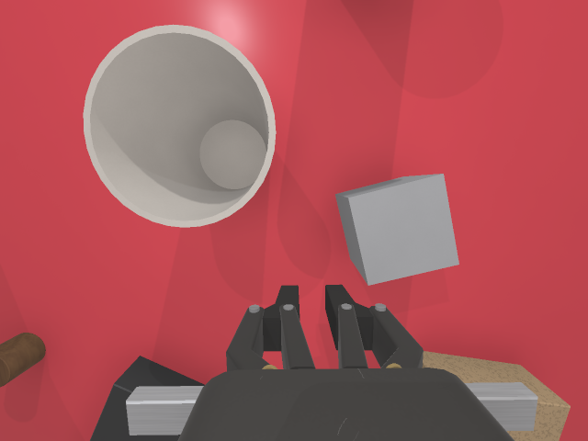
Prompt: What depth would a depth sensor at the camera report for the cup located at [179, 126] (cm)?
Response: It's 16.2 centimeters away.

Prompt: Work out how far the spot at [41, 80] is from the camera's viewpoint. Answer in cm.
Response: It's about 19.3 centimeters away.

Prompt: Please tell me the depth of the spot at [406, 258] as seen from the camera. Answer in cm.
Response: 15.0 centimeters or so.

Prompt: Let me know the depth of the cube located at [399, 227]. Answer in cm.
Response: Estimated at 14.7 centimeters.

